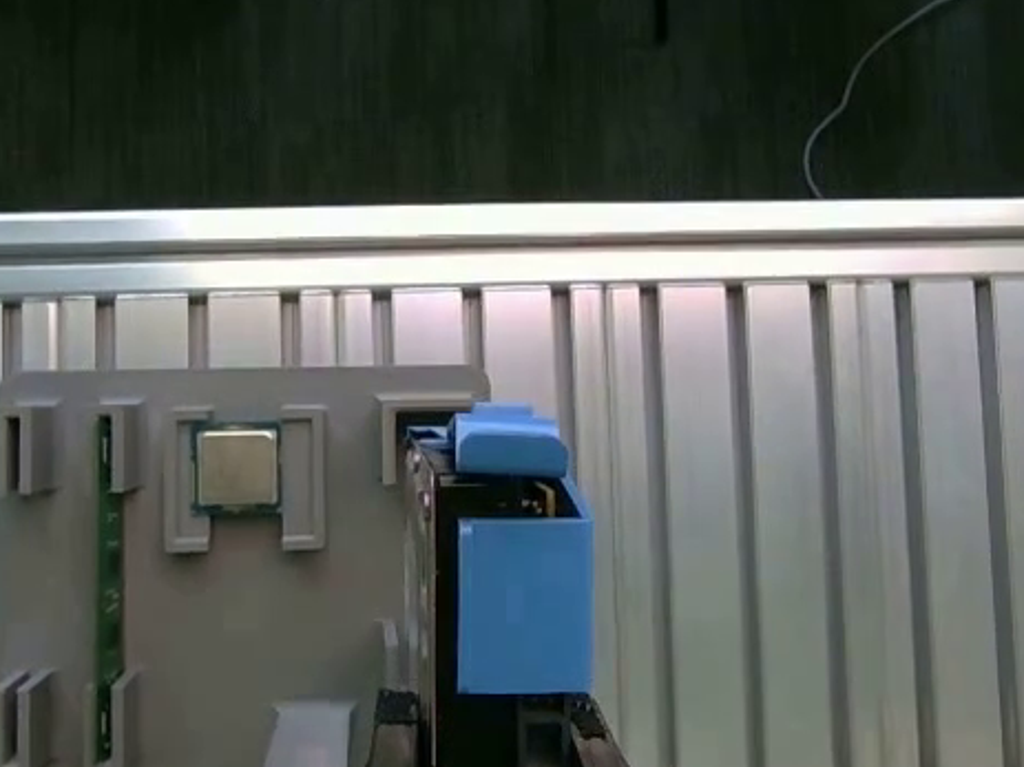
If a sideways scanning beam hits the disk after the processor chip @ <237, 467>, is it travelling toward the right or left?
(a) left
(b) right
b
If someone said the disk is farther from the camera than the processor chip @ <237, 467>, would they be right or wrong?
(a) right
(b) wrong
b
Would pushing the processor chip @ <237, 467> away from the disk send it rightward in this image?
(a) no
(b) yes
a
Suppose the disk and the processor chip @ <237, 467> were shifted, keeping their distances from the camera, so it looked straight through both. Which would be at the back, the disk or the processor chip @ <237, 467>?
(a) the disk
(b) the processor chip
b
